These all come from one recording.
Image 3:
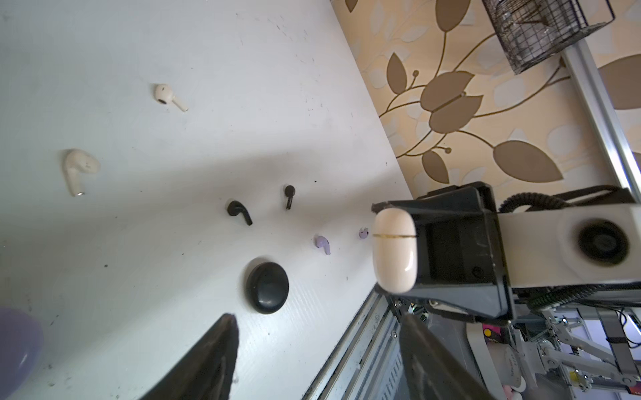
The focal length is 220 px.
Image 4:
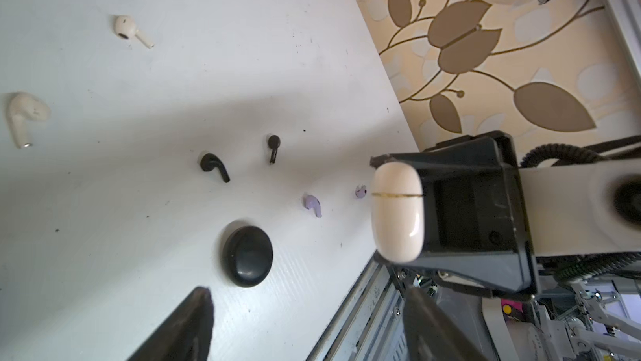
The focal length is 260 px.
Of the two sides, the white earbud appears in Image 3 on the left.
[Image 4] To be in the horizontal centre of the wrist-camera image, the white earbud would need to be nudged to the right.
